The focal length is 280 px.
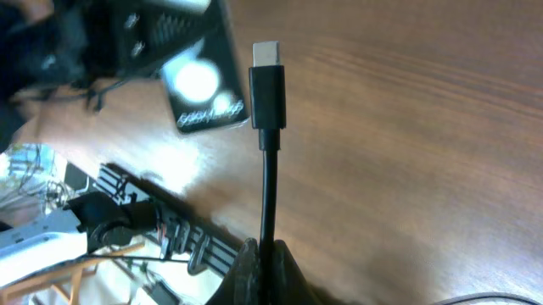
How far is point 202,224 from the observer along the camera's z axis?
508 millimetres

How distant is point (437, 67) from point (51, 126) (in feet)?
3.030

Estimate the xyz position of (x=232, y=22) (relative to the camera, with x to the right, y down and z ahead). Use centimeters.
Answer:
(-6.5, -22.6, 48.0)

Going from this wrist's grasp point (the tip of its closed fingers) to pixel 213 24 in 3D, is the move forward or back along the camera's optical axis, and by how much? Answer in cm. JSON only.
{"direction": "forward", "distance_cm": 13.4}

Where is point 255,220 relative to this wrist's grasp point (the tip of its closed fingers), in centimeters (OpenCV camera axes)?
(-2.2, 8.0, 36.5)

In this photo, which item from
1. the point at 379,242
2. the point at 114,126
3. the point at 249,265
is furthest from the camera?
the point at 114,126

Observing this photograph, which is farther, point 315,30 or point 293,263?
point 315,30

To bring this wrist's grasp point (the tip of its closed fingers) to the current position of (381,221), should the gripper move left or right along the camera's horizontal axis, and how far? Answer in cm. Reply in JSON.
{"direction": "right", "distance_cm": 15.1}

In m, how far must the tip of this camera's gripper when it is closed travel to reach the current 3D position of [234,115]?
0.175

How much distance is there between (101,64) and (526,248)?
458mm

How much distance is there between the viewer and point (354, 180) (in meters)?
0.385

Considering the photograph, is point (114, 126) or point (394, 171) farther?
point (114, 126)

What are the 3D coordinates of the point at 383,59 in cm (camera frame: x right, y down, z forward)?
(15.2, -12.3, 36.6)

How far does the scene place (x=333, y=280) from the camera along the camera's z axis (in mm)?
399

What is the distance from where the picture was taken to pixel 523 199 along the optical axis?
301 mm

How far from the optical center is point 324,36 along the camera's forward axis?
0.403 meters

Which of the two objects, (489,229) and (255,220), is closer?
(489,229)

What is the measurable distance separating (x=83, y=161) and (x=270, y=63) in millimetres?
772

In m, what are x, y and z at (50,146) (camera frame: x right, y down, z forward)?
(-0.615, -0.016, 0.767)

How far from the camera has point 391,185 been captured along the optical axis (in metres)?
0.363

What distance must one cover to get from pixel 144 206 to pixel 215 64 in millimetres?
367

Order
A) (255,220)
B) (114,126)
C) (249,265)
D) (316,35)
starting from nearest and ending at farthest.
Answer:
(249,265)
(316,35)
(255,220)
(114,126)

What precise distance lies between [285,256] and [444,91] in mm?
347

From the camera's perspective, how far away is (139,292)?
1.763 m

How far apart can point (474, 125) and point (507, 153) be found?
45 mm

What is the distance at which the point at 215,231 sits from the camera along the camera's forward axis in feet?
1.629

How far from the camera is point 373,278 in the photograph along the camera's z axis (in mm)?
374
